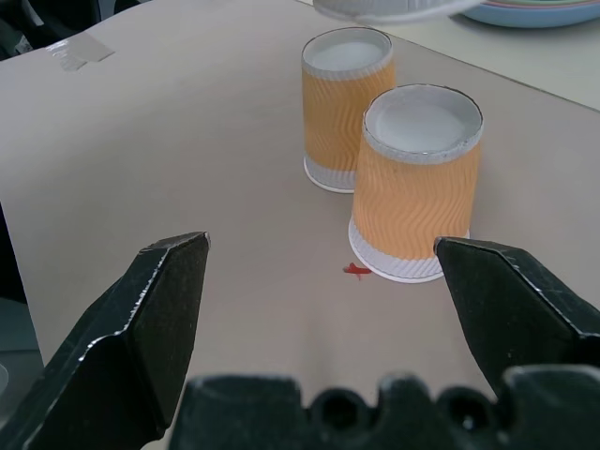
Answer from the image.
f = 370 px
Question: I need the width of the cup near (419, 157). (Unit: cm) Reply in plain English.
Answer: Edge to edge, the cup near (419, 157) spans 5.7 cm.

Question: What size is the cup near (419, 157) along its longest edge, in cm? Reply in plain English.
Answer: A ruler laid along the cup near (419, 157) would read about 10.7 cm.

